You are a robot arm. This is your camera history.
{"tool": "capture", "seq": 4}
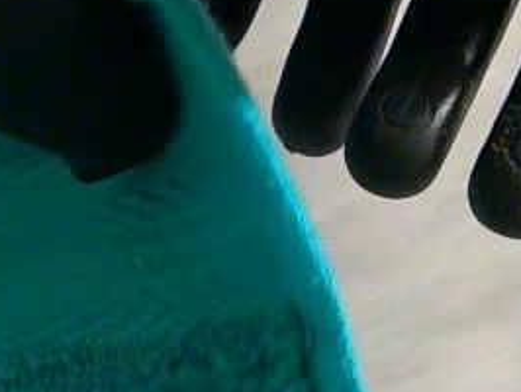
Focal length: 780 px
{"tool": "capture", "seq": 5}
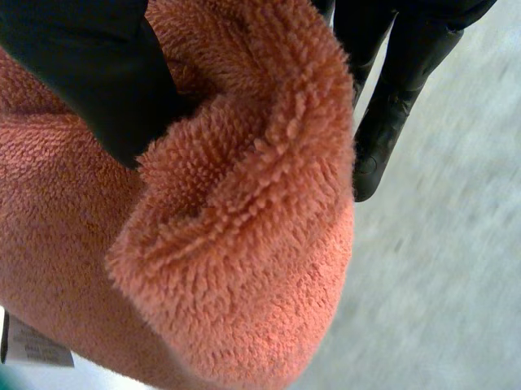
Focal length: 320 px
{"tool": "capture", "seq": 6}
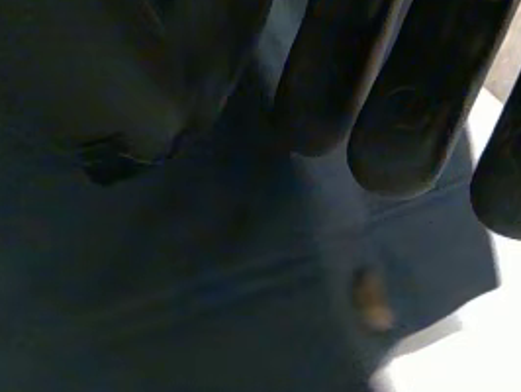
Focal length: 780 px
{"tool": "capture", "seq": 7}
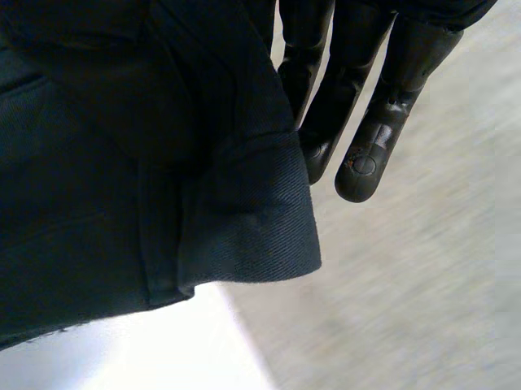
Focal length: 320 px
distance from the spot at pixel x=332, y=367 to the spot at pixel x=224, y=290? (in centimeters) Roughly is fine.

23

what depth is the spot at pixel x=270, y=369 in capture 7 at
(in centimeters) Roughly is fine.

58

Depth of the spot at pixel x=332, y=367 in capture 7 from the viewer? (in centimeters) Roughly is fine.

54

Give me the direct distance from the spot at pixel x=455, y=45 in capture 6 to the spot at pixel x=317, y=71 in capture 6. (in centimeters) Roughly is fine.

2

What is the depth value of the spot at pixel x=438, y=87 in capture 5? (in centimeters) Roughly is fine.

47

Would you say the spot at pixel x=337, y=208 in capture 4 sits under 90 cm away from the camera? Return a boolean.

true

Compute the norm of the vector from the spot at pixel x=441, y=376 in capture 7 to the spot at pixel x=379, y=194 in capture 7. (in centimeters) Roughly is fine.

30

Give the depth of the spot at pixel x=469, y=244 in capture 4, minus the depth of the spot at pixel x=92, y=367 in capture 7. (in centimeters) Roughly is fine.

24

